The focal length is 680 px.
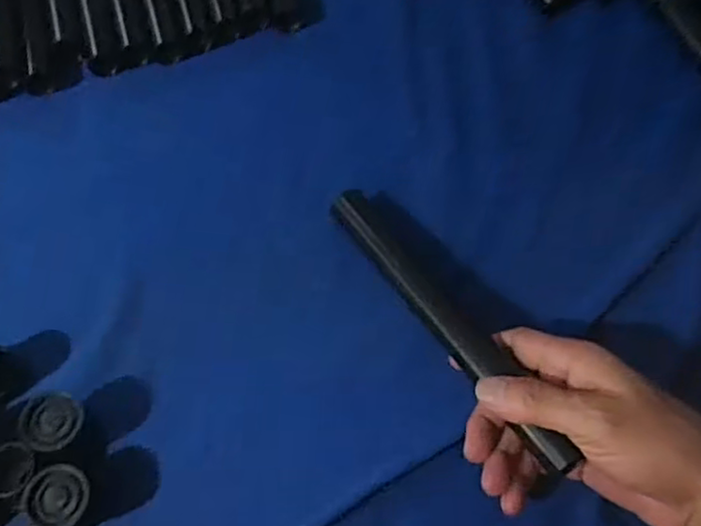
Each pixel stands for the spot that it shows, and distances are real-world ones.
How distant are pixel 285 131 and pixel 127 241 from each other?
141mm

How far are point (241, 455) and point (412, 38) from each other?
341 millimetres

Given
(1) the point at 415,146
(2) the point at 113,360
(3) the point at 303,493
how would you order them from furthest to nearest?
(1) the point at 415,146, (2) the point at 113,360, (3) the point at 303,493

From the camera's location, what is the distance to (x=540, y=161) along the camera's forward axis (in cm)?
48.6

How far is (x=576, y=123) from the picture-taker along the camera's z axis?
496 mm

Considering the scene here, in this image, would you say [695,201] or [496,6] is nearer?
[695,201]

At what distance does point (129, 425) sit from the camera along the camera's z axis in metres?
0.422

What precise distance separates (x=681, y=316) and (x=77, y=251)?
400 mm

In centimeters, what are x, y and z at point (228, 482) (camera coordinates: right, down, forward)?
(-7.1, 12.9, 40.1)

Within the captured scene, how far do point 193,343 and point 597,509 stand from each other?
26.1 centimetres

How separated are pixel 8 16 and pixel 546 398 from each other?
19.56 inches

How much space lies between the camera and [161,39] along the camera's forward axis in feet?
1.795

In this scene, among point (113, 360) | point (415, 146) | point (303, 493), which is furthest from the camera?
point (415, 146)

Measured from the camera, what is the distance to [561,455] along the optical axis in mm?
347

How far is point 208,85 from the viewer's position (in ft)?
1.782

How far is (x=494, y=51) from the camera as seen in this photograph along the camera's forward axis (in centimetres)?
53.0

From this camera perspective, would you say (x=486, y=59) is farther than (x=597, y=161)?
Yes

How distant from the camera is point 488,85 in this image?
51.8 cm

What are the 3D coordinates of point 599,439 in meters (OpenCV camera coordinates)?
(0.120, 0.085, 0.331)

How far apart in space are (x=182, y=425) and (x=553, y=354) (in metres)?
0.225

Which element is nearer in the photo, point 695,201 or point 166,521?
point 166,521

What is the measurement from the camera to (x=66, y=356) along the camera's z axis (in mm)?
441

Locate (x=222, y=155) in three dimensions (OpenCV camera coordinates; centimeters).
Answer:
(-9.6, -8.1, 51.2)
